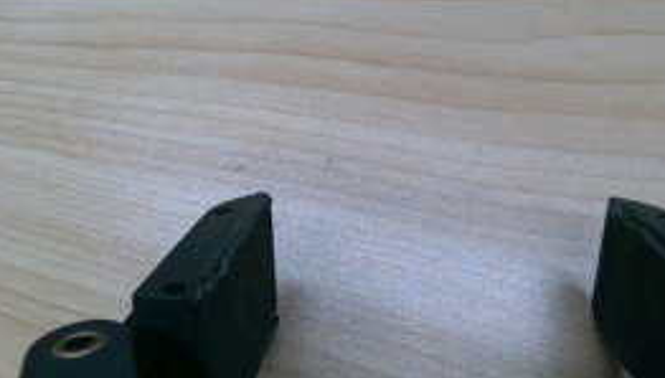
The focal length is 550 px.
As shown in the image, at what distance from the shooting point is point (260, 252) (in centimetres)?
8.6

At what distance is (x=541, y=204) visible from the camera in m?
0.114

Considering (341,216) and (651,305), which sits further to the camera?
(341,216)

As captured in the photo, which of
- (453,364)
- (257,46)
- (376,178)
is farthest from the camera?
(257,46)

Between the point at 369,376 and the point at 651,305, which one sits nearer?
the point at 651,305

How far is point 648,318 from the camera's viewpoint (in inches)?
2.82

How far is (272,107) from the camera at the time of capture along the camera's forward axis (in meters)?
0.134

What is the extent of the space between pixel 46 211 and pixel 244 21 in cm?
6.7

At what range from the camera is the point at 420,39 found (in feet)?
0.467

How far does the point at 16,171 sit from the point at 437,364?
101 mm

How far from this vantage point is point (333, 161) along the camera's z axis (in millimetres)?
125

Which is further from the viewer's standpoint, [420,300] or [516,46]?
[516,46]

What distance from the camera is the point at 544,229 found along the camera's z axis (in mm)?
111

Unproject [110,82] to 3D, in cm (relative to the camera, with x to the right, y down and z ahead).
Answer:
(-5.4, -2.6, 14.3)

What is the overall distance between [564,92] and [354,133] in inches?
2.05

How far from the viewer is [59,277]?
0.379ft

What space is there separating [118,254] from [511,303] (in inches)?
3.14

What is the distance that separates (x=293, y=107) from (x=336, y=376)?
6.4 cm

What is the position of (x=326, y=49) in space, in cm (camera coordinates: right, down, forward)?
(-0.1, -3.5, 14.3)

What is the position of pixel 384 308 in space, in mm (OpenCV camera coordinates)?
(10, 23, 106)

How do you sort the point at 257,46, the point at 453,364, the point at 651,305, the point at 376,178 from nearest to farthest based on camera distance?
the point at 651,305 < the point at 453,364 < the point at 376,178 < the point at 257,46

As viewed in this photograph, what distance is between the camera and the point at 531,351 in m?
0.098

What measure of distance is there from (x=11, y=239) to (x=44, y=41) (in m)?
0.058
